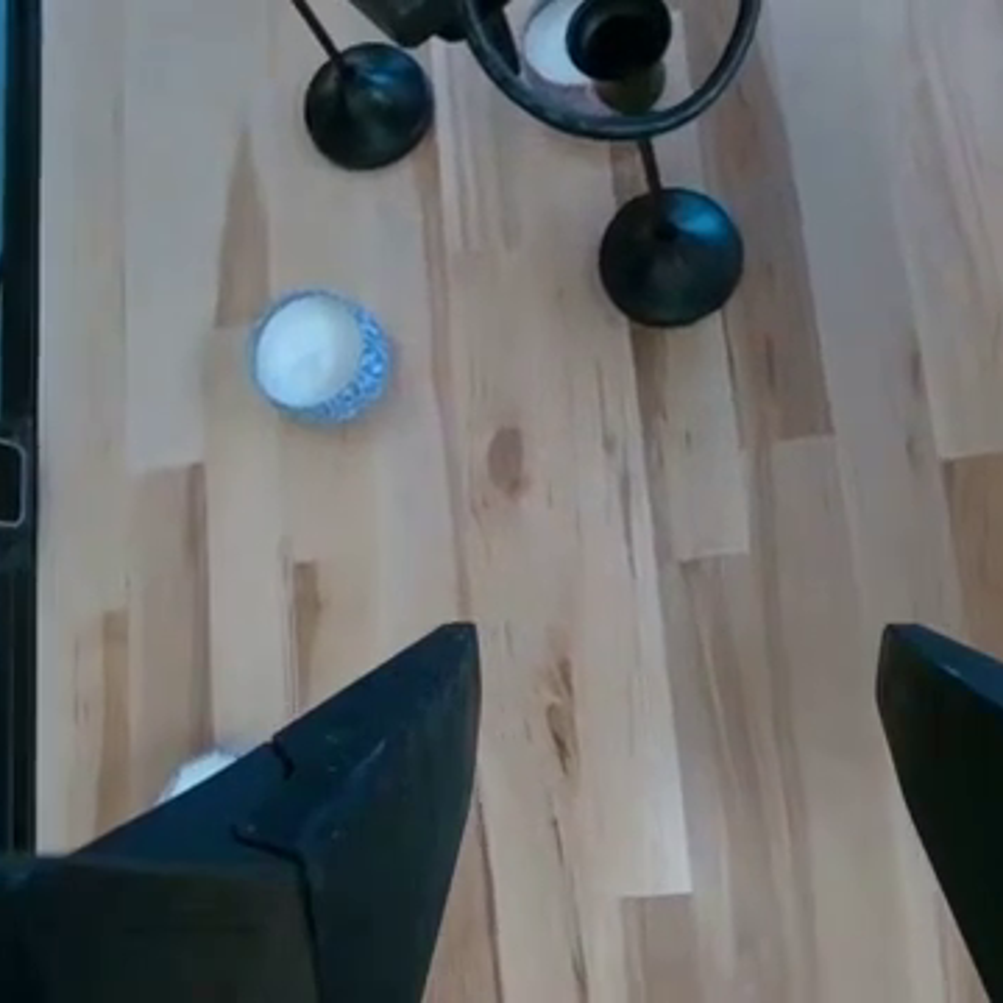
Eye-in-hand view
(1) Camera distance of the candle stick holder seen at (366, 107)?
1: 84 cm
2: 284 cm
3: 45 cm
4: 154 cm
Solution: 3: 45 cm
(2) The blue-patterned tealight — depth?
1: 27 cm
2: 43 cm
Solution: 2: 43 cm
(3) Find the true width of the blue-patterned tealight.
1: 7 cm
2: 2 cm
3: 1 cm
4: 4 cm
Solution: 1: 7 cm
